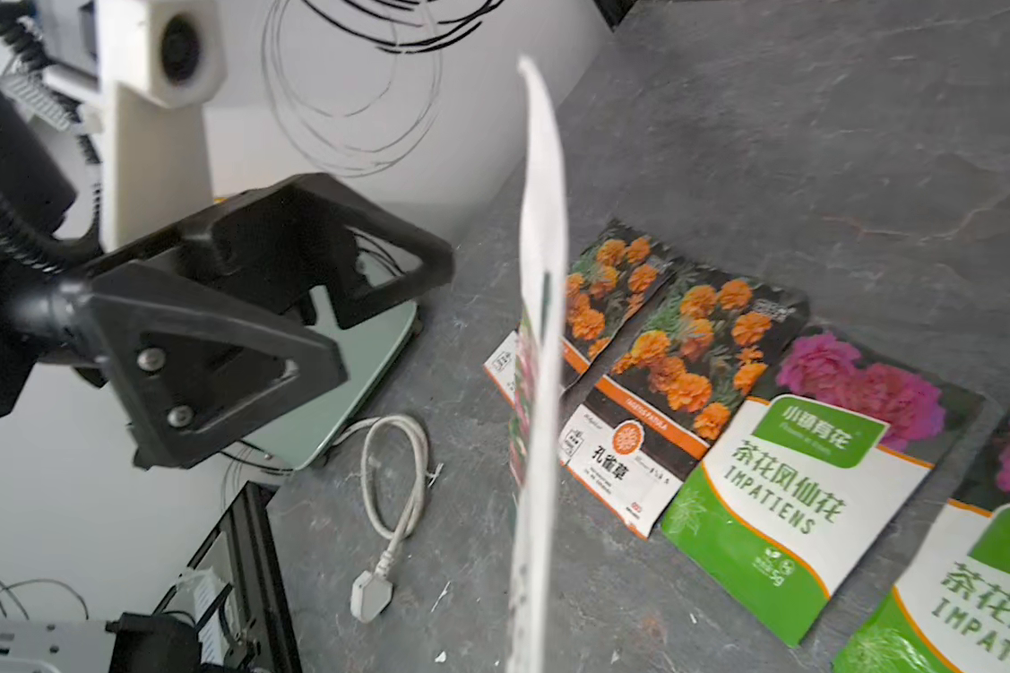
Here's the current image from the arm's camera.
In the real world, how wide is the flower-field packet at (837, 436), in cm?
10 centimetres.

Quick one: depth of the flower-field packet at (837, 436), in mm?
326 millimetres.

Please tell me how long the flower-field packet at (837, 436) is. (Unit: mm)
146 millimetres.

